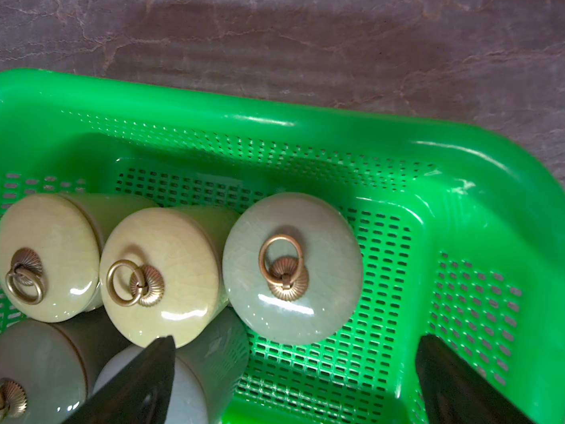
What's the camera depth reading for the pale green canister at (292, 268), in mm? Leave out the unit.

144

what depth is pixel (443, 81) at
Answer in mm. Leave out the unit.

211

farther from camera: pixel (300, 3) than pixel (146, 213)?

Yes.

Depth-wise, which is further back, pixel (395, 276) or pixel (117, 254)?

pixel (395, 276)

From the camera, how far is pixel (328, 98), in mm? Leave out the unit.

229

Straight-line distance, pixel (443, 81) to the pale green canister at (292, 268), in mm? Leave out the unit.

191

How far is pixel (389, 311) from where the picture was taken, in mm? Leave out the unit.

227

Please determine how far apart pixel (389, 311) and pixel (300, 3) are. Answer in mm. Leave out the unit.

262

